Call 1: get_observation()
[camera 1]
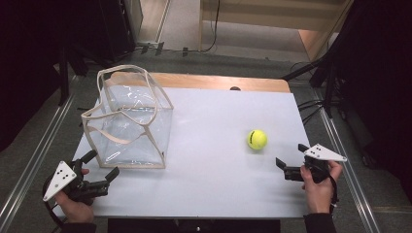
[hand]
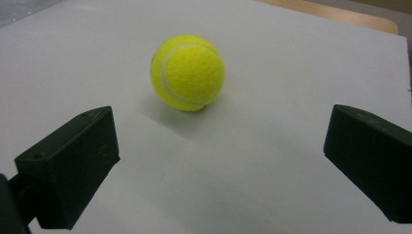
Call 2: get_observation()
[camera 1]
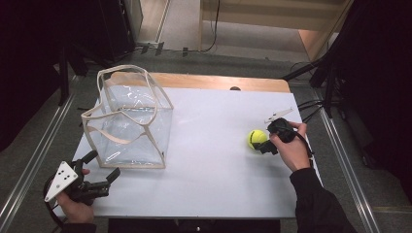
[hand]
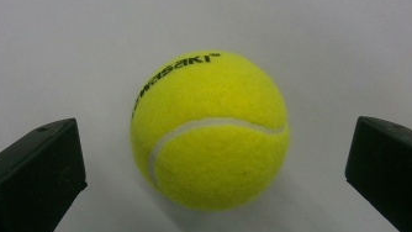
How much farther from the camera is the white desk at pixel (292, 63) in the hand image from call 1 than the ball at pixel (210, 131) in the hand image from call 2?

16.3 cm

